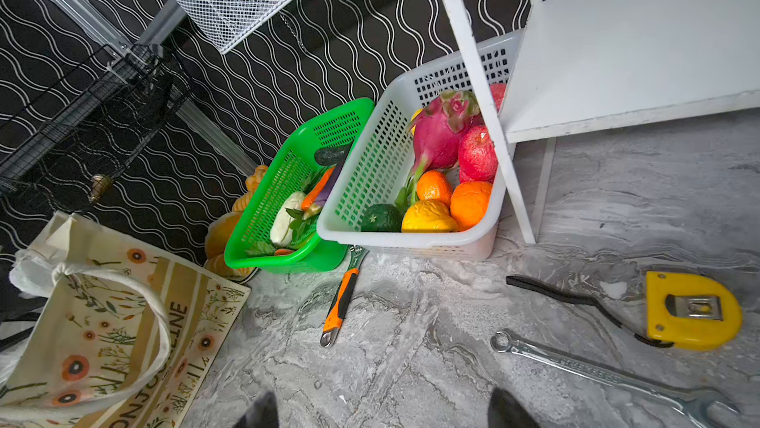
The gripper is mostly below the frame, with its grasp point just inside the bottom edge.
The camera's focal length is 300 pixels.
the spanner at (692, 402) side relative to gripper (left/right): Right.
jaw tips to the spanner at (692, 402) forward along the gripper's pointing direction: 86 millimetres.
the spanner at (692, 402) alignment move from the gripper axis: Right by 237 millimetres, down by 120 millimetres.
